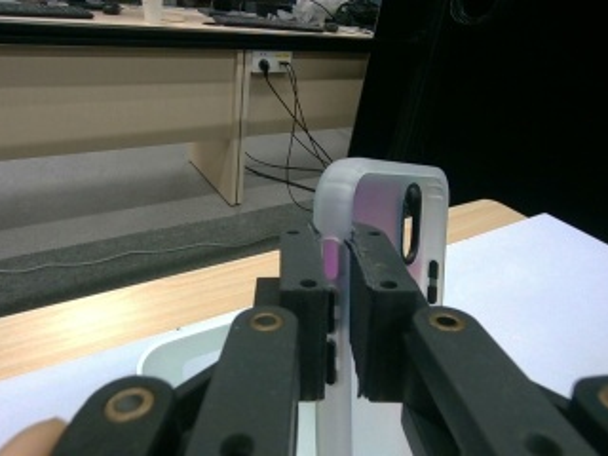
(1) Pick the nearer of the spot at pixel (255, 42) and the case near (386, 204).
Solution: The case near (386, 204)
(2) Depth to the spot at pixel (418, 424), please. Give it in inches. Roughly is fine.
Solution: About 3 inches
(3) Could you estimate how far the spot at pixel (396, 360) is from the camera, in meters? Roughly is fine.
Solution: About 0.08 meters
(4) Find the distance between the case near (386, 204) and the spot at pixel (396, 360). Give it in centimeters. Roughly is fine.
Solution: About 7 centimeters
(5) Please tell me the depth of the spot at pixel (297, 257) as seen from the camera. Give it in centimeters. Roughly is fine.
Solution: About 9 centimeters
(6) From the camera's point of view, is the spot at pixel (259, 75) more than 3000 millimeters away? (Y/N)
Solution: N
